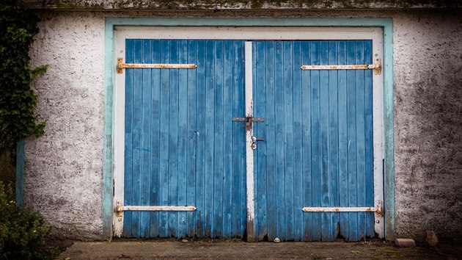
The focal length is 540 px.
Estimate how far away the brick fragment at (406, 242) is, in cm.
562.9
